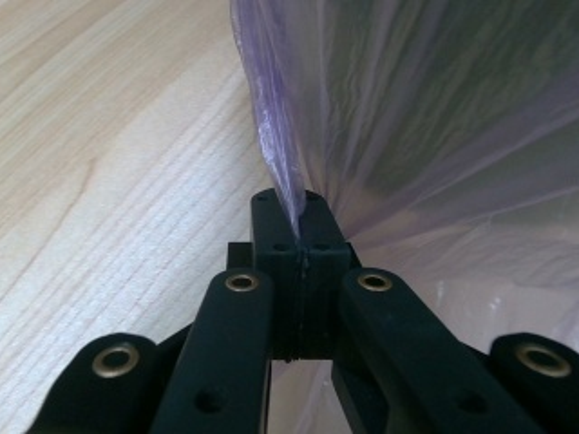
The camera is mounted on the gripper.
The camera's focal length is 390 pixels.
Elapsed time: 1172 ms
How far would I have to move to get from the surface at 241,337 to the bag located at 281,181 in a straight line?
53 mm.
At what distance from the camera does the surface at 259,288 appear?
74 mm.
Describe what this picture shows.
A black gripper pinches the edge of a thin, see-through purple plastic sheet or bag above a light wood-grain surface.
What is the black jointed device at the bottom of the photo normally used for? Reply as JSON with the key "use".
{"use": "gripping and holding objects"}
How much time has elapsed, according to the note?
1172 ms
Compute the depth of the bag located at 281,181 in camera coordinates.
106 mm.
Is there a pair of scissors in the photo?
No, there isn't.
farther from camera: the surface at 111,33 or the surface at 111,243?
The surface at 111,33.
